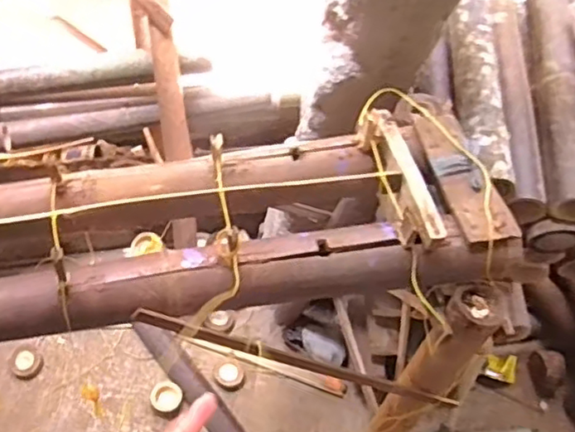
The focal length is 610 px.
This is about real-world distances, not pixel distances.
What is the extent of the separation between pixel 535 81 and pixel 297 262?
0.635 metres

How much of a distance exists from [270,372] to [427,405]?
0.682m

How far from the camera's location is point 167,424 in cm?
152.5

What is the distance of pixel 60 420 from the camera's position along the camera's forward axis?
145.8 cm

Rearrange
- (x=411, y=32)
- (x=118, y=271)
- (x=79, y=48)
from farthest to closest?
1. (x=79, y=48)
2. (x=411, y=32)
3. (x=118, y=271)

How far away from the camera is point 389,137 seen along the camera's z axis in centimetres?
75.4

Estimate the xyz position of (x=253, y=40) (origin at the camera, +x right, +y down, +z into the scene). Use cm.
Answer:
(-10.4, -45.9, 163.3)

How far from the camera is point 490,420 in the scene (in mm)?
1654

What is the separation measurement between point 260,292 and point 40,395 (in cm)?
106.5

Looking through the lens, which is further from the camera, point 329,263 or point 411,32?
point 411,32

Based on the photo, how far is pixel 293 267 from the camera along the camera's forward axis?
2.240ft

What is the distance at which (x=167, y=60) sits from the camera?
1220mm

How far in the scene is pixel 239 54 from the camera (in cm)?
164.9

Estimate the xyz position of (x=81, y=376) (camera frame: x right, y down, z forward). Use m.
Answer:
(-0.539, 0.418, 1.507)

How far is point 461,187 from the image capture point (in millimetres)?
748

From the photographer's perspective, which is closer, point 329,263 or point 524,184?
point 329,263

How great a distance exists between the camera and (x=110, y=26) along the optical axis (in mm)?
1683

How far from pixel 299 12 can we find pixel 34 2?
70.9 cm

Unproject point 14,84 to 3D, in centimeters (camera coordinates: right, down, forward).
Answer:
(-58.3, -28.2, 121.8)

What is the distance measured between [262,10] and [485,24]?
64.0 centimetres

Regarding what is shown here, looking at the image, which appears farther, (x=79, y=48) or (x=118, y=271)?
(x=79, y=48)

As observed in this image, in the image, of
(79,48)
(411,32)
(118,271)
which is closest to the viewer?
(118,271)

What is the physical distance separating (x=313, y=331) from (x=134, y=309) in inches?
39.70
